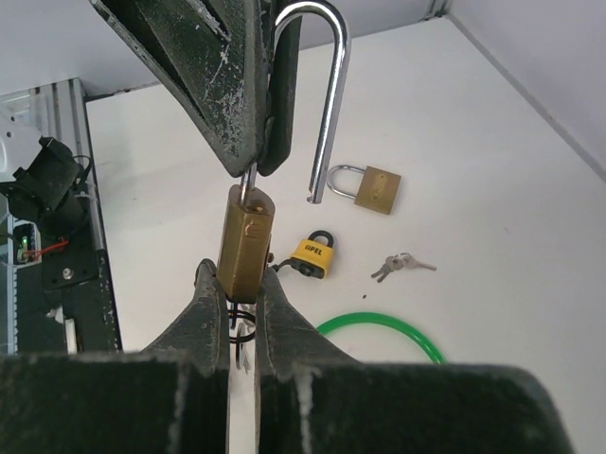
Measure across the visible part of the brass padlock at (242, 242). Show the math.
Actual size ≈ 1.4 cm
Edges: (221, 239), (269, 246)
Size in the image = √((269 − 221)² + (246 − 239)²) = 49 px
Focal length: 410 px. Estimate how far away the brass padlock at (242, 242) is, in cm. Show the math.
Depth = focal length × actual size ÷ size in the image = 410 × 1.4 ÷ 49 = 11.7 cm
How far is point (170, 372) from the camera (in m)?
0.03
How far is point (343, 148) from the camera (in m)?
0.63
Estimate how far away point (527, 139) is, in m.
0.63
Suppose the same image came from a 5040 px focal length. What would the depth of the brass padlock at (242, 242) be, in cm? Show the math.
Depth = focal length × actual size ÷ size in the image = 5040 × 1.4 ÷ 49 = 144.0 cm
